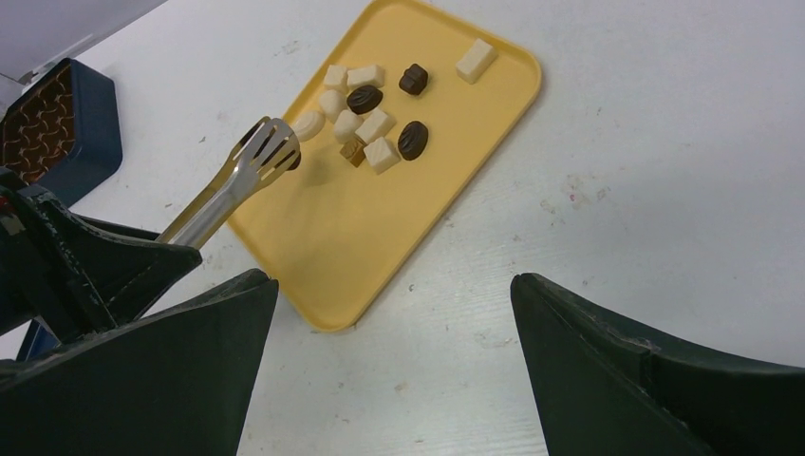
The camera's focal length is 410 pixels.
Q: Sideways bump of the cream cube near (478, 57) with the gripper: trailing edge is left or right, camera view?
A: left
Q: Which way should the gripper move sideways to back away from the cream cube near (478, 57), left or right, from the camera's view?
A: left
